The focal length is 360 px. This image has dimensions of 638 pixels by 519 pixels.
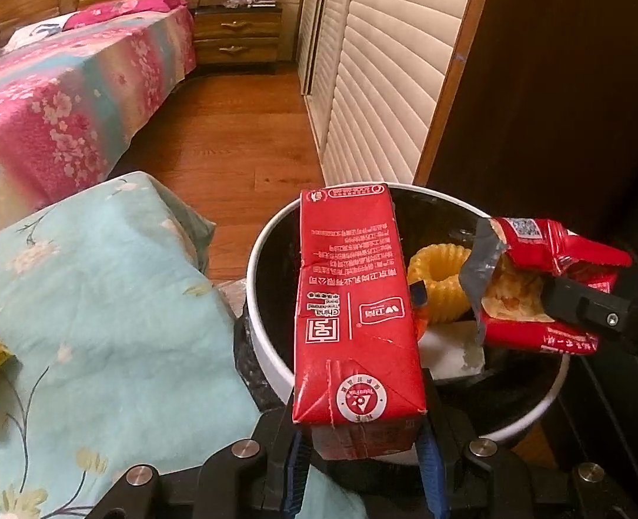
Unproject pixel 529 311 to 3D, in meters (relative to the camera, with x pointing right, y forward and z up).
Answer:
(0.088, 0.135, -0.021)

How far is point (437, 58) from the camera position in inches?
17.09

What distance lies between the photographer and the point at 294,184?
1.20 metres

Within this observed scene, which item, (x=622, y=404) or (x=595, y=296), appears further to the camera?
(x=622, y=404)

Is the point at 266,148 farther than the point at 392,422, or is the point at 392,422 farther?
the point at 266,148

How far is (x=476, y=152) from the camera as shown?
37.2 centimetres

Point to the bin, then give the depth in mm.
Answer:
(264, 262), 200 mm

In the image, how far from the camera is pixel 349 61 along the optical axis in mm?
935

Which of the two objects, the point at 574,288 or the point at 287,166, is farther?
the point at 287,166

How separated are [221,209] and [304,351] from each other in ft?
3.42

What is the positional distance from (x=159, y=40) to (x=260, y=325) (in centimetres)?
159.8

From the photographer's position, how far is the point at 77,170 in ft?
2.24

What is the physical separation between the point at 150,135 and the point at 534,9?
1.48 meters

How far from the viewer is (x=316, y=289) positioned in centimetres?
9.7

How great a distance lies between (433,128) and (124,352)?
37.9 centimetres

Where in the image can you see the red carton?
(355, 310)

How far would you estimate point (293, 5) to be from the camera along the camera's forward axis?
1.95 meters

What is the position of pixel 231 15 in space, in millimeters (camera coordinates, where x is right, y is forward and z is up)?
(-546, 1737, 1409)

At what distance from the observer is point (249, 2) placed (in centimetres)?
174.7
